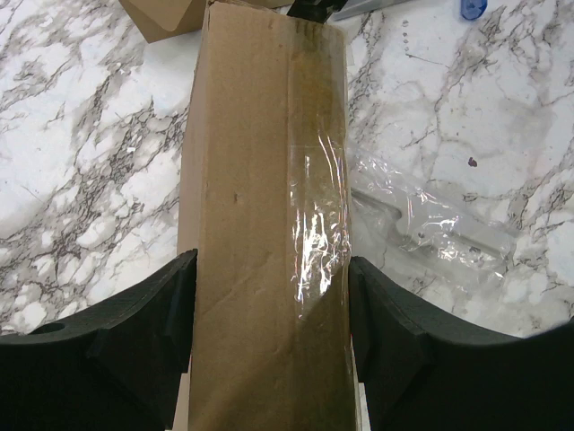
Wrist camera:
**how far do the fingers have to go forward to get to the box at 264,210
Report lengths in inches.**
0.3 in

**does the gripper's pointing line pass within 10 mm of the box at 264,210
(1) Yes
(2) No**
2

